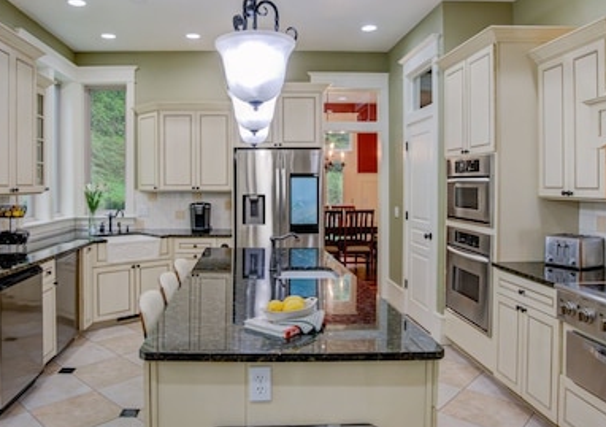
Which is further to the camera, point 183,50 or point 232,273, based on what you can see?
point 183,50

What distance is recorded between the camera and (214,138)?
5182 millimetres

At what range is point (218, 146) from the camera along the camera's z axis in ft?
17.0

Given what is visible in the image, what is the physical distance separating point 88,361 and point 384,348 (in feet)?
9.89

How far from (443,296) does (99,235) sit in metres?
3.52

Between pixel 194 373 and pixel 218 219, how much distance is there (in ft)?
13.3

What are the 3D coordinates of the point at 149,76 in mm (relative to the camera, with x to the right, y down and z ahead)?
(-1870, -1664, 5416)

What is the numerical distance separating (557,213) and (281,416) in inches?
106

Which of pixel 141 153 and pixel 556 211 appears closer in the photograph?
pixel 556 211

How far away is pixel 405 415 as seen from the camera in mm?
1735

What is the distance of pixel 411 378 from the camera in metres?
1.72

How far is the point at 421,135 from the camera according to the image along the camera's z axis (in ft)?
15.9

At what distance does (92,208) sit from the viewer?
4935mm

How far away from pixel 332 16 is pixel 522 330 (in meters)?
3.10

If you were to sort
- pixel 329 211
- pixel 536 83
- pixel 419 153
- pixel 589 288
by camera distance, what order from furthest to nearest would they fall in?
pixel 329 211
pixel 419 153
pixel 536 83
pixel 589 288

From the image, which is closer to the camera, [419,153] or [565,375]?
[565,375]

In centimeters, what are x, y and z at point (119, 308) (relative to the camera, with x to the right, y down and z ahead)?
(-185, 95, 462)

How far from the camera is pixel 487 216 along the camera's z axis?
11.6 feet

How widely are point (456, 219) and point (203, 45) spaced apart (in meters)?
3.34

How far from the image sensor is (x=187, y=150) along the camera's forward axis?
5175mm

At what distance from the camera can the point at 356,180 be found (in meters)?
9.69

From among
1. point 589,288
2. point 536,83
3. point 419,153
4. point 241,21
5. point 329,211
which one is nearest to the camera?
point 241,21

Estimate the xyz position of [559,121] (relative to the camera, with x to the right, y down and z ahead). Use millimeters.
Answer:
(1661, -616, 3217)
